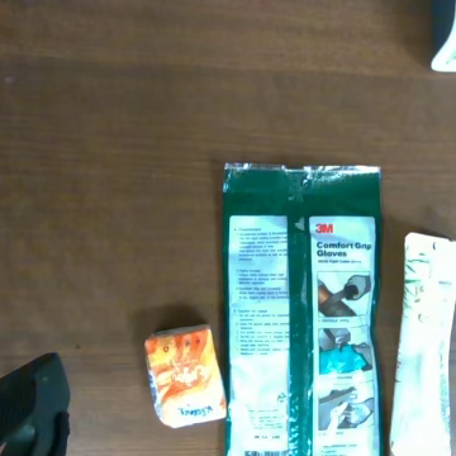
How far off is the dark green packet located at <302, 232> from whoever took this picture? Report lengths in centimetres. Roughly 36.1cm.
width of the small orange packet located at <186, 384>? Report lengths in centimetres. Around 5.6cm, I'd say.
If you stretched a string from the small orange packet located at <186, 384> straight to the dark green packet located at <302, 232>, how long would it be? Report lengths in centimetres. Approximately 15.7cm.
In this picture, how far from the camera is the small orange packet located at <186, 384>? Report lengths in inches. About 12.9in from the camera.
